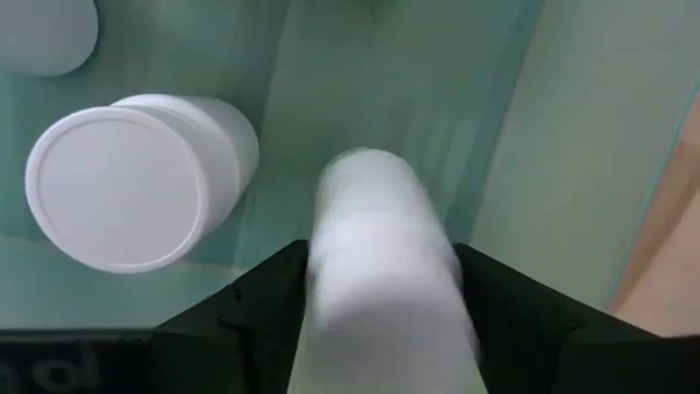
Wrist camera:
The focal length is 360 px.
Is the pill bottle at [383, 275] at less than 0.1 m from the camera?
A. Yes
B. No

A

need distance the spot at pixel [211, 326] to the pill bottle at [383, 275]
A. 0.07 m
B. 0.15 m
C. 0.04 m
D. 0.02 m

C

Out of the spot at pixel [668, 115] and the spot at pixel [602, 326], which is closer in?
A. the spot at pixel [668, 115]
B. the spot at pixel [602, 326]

B

